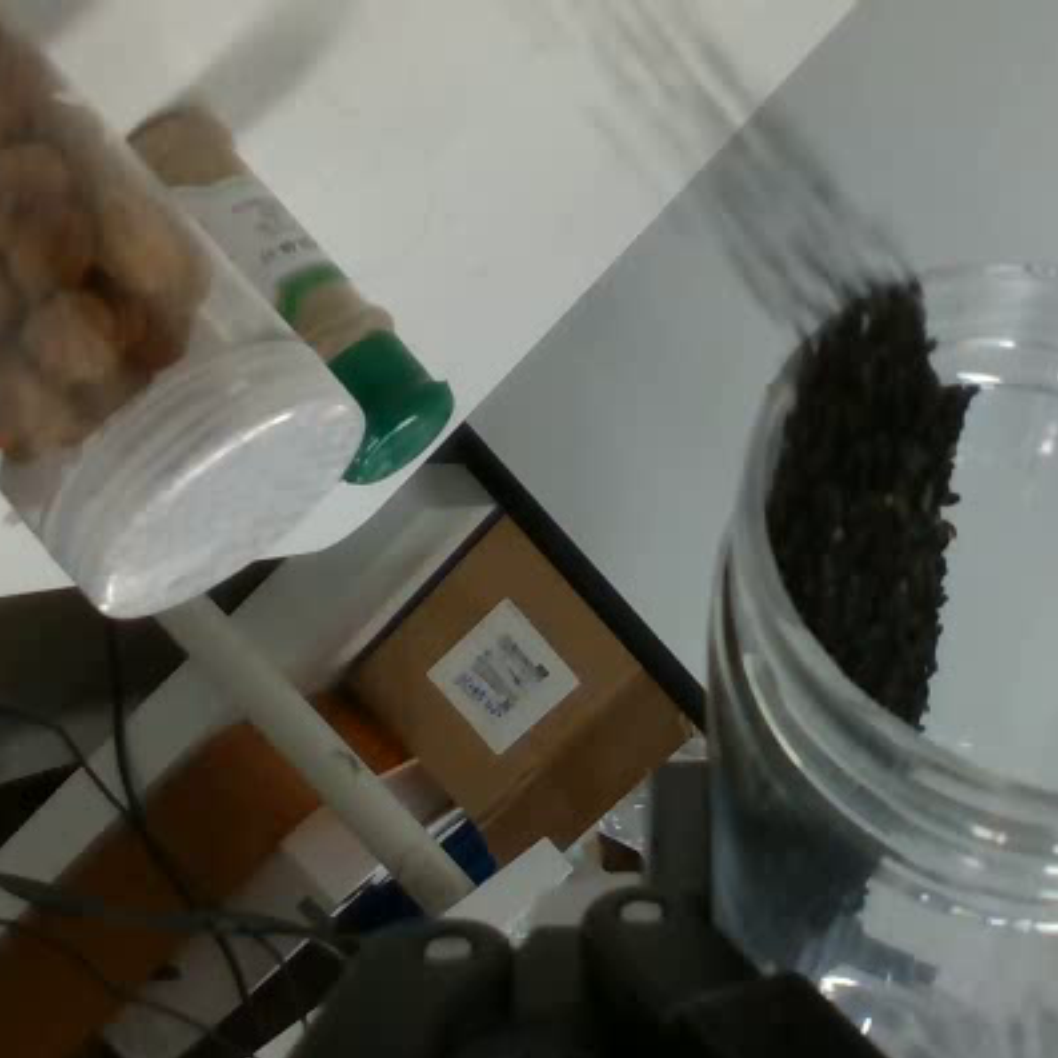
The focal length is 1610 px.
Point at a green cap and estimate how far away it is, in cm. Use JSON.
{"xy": [385, 401], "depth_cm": 40.8}
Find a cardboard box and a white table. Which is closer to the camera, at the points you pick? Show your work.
Cardboard box: at (515, 694), depth ≈ 134.3 cm
White table: at (515, 131), depth ≈ 57.2 cm
Compare the depths: 57.2 < 134.3
Closer: white table
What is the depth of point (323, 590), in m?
1.215
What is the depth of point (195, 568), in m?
0.333
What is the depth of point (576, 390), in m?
1.101
